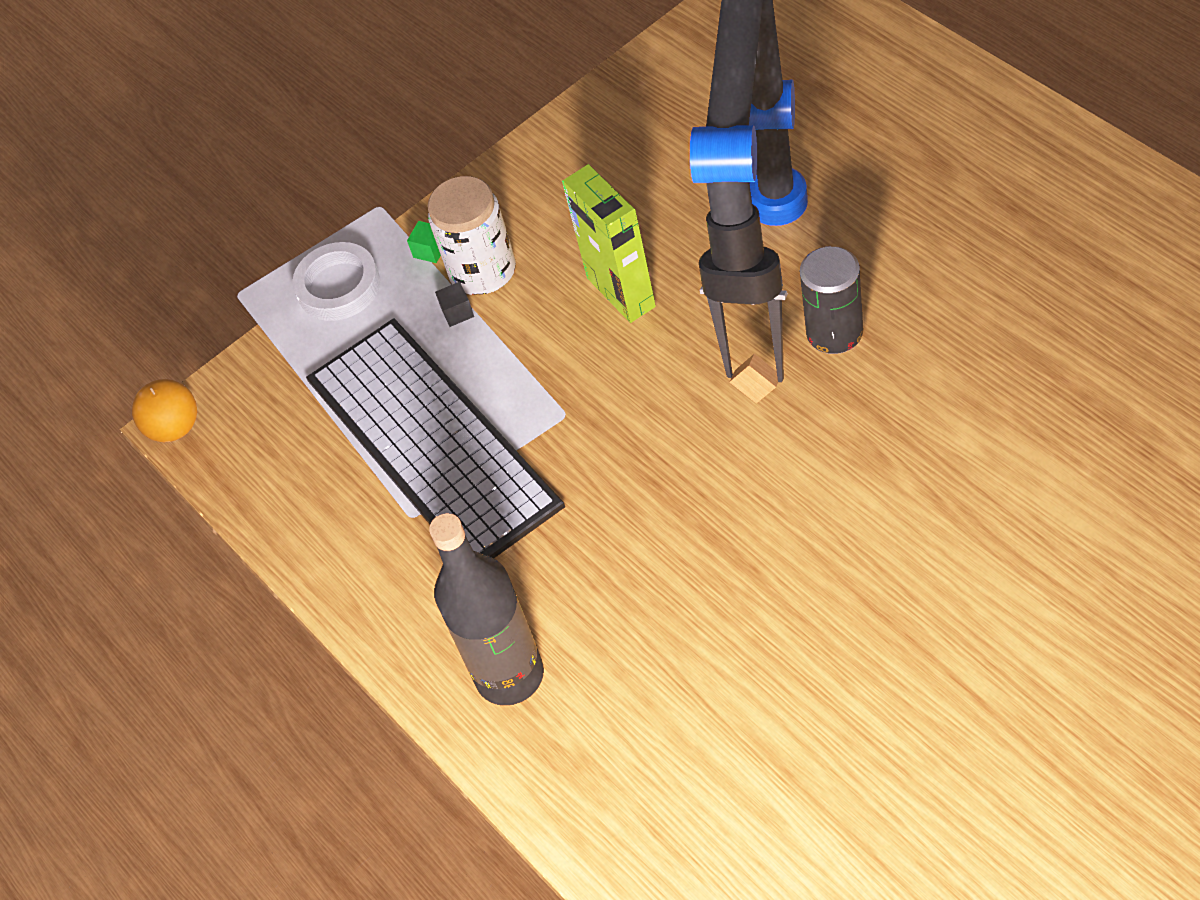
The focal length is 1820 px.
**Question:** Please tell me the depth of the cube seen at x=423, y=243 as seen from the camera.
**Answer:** Around 2.25 m.

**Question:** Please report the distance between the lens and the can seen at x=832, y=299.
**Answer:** Roughly 2.01 m from the viewpoint.

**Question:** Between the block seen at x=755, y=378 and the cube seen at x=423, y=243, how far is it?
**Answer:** Around 0.51 m.

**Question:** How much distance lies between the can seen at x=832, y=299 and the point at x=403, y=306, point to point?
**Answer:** roughly 0.55 m

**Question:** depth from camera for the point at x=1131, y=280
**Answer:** That's 2.09 m.

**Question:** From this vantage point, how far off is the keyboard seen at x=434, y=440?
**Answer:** The camera is 2.10 m from the keyboard seen at x=434, y=440.

